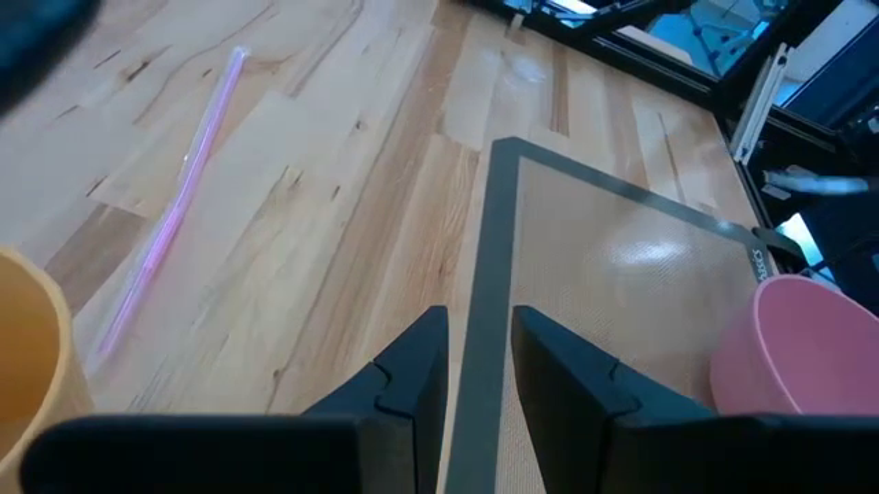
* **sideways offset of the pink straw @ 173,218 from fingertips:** Left 17cm.
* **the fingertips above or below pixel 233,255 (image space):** Below.
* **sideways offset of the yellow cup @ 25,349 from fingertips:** Left 15cm.
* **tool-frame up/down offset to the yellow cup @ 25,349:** Down 3cm.
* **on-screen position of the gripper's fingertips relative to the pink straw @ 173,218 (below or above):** Below.
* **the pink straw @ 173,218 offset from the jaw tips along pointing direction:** 15cm.
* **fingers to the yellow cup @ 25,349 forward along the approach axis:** 3cm.
